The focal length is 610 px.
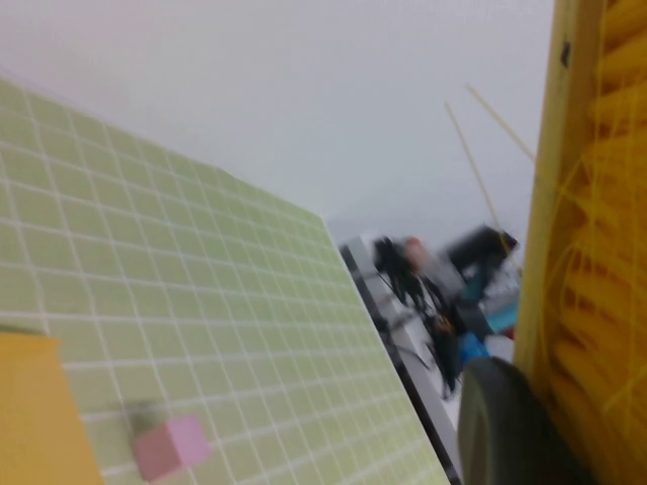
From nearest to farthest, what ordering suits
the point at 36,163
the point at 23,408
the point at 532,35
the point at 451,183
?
the point at 23,408 → the point at 36,163 → the point at 532,35 → the point at 451,183

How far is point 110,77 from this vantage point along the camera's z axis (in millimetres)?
603

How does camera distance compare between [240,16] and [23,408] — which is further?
[240,16]

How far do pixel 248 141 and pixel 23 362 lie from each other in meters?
0.44

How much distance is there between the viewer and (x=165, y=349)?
21.27 inches

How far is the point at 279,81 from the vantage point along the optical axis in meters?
0.69

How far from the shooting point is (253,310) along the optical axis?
2.342ft

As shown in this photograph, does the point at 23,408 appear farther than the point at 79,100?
No

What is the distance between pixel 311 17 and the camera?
0.62 meters

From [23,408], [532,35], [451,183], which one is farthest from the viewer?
[451,183]

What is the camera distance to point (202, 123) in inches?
28.21

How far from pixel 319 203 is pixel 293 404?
41.4 centimetres

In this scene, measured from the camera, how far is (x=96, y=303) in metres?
0.50

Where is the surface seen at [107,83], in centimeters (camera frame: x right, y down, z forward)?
(-21.0, -16.6, 61.0)

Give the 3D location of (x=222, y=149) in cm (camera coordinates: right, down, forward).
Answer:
(-12.3, -12.9, 77.4)

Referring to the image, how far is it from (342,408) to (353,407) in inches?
1.31

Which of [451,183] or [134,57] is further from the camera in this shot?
[451,183]

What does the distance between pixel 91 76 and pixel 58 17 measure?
76mm

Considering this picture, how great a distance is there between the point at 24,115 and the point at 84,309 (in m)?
0.20

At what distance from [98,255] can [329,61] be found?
0.34 metres

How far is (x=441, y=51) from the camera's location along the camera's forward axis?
0.74 meters

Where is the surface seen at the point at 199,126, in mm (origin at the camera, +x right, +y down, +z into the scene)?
(-141, -146, 719)

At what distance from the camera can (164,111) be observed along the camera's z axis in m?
0.68
